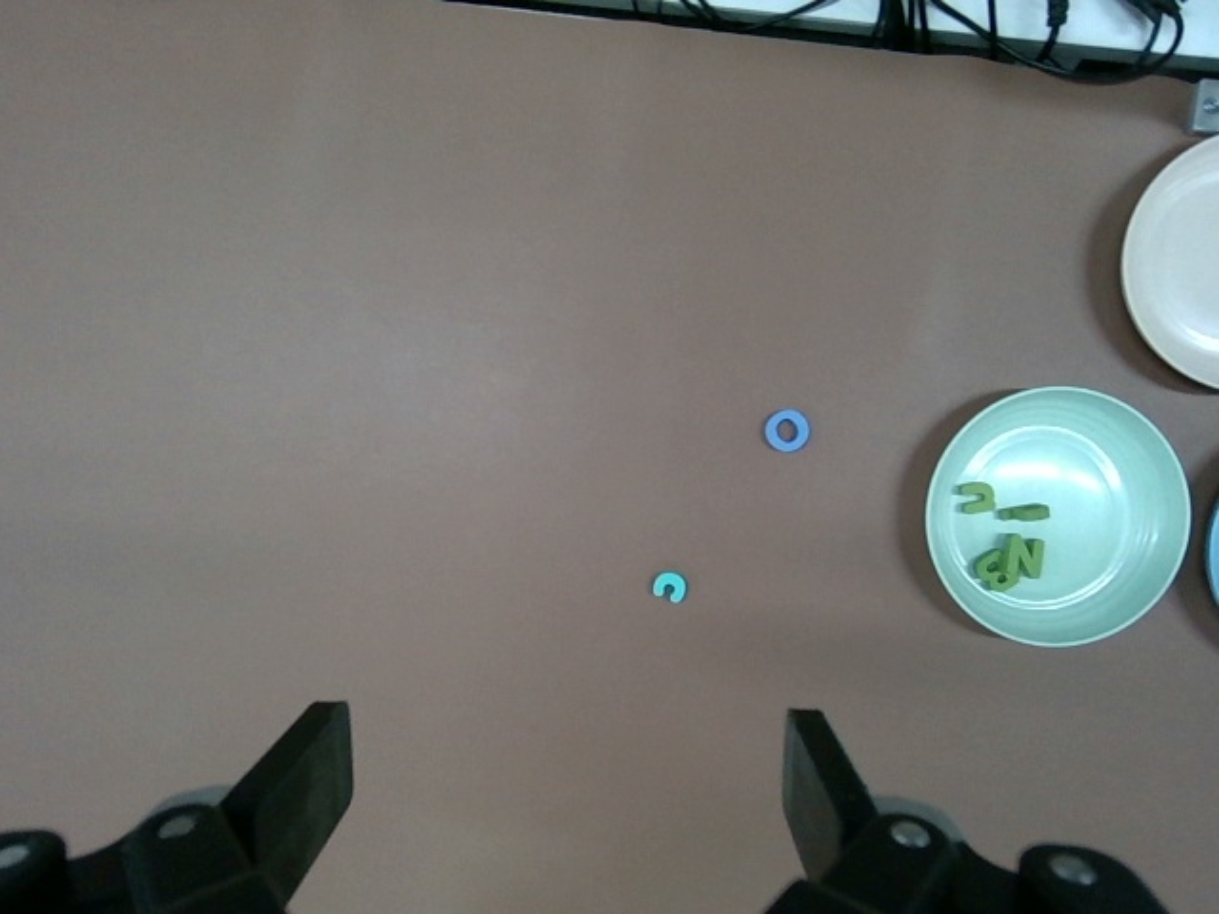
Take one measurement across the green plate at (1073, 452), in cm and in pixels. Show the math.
Real size: about 19.5 cm
Opposite edges: (1058, 389), (1058, 644)
Apparent size = 644 - 389 = 255 px
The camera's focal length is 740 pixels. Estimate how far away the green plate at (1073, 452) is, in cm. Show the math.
Depth = focal length * real size / apparent size = 740 * 19.5 / 255 = 56.6 cm
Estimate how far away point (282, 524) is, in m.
0.60
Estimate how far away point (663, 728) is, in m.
0.59
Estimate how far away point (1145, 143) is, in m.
0.57
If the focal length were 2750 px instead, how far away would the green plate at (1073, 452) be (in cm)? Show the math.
Depth = focal length * real size / apparent size = 2750 * 19.5 / 255 = 210.3 cm
